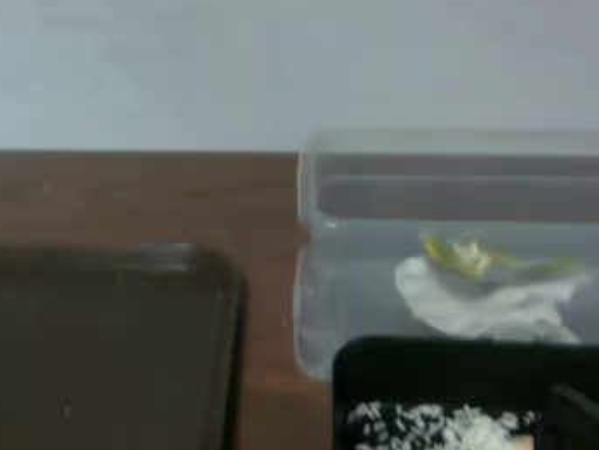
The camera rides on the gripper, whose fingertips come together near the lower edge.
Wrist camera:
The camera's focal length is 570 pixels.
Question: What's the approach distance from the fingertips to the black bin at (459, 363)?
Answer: About 16.7 centimeters

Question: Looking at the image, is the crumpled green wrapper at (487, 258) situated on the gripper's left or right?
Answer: Right

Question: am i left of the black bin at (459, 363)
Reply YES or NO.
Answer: YES

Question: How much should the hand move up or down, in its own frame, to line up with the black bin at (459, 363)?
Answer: Down 11.2 centimeters

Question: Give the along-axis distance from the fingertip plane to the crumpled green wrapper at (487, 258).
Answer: About 21.9 centimeters

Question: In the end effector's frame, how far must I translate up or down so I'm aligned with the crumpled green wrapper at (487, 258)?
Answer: Down 7.6 centimeters

